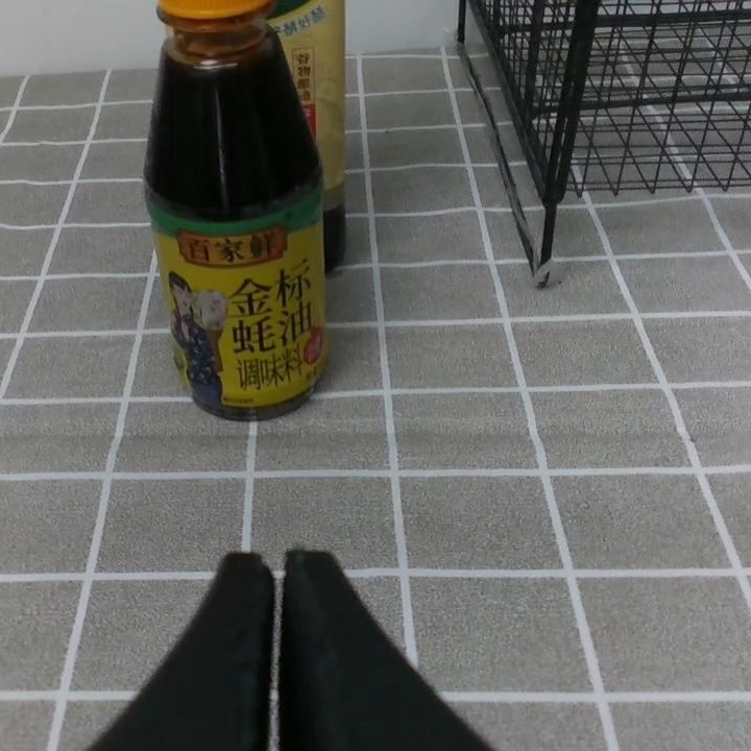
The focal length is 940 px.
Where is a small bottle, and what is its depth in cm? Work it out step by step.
Pixel: (235, 184)
Opposite edges: (149, 211), (321, 207)
Size in pixels = sqrt((321 - 149)^2 + (211 - 207)^2) = 172 px
Physical size ≈ 5.1 cm
Distance = focal length * physical size / size in pixels = 940 * 5.1 / 172 = 27.9 cm
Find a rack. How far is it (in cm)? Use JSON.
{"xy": [689, 95], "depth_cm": 46.1}
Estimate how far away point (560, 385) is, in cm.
32.7
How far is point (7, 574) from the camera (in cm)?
28.0
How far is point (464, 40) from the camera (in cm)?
53.4
